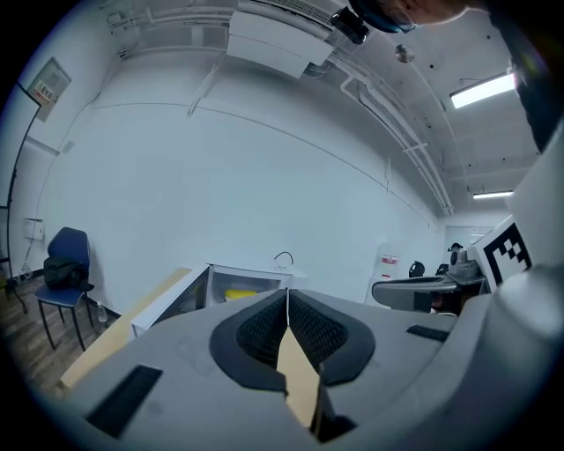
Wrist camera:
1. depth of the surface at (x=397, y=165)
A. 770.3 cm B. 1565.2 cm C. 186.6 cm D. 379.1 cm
C
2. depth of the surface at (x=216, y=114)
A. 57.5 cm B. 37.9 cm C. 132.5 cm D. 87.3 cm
D
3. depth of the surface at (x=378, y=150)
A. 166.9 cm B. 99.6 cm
A
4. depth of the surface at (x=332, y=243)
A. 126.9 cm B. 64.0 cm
A
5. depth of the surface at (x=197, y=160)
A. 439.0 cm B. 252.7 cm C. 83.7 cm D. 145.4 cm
C
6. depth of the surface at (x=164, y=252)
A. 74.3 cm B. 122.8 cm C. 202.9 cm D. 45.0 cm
A
